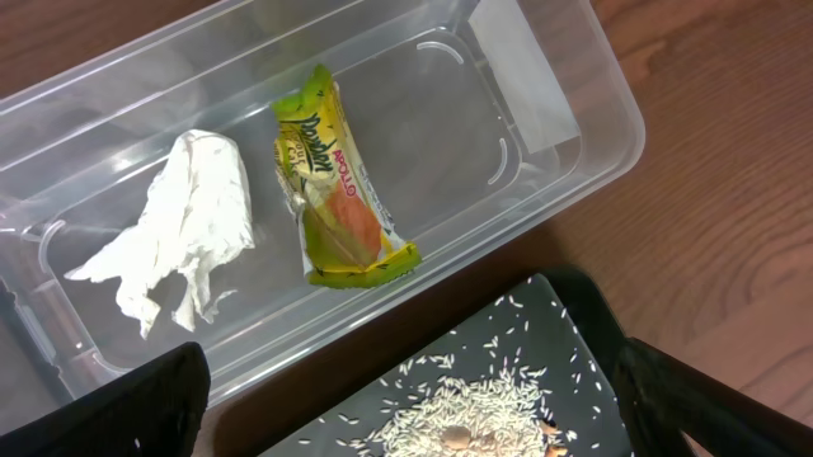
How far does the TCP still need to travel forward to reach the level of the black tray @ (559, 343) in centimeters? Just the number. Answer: 14
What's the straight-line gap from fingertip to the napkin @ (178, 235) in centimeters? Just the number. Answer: 17
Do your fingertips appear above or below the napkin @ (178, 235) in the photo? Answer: below
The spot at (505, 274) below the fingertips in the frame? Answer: no
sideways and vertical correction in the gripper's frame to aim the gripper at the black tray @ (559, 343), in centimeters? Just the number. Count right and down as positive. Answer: 10, 11
